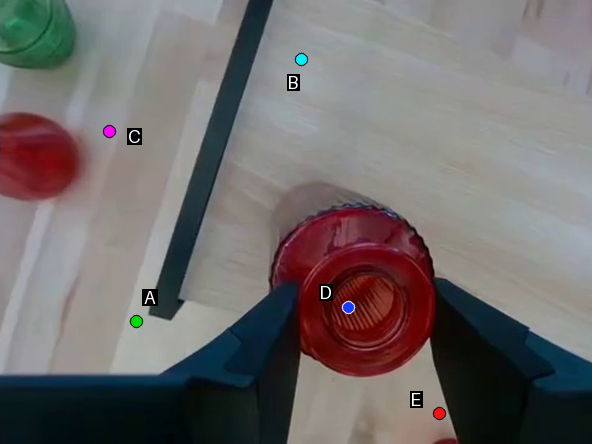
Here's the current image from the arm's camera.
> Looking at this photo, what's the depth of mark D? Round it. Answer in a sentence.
The range from the camera to mark D is 10 cm.
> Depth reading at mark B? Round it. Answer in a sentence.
Judging by eye, mark B is 23 cm from the camera.
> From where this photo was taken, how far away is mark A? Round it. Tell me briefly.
The depth at mark A is 37 cm.
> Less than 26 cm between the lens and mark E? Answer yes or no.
no
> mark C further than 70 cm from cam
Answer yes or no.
no
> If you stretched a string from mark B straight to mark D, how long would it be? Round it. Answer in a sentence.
The Euclidean distance from mark B to mark D measures 17 cm.
